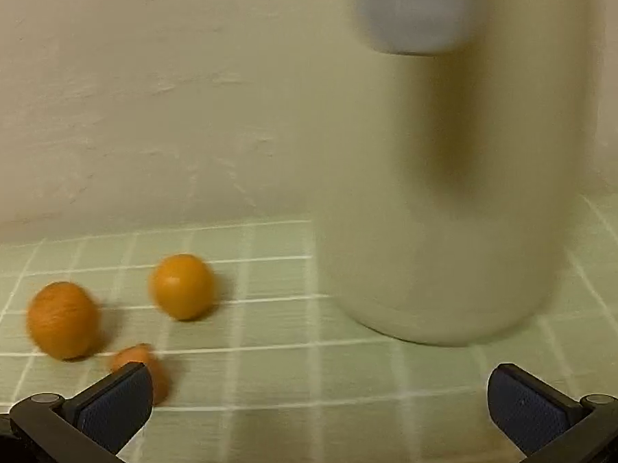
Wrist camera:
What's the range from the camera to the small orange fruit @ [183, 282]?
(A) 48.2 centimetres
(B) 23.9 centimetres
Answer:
(B) 23.9 centimetres
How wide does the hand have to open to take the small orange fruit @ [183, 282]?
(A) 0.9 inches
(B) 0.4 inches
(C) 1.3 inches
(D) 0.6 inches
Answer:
(C) 1.3 inches
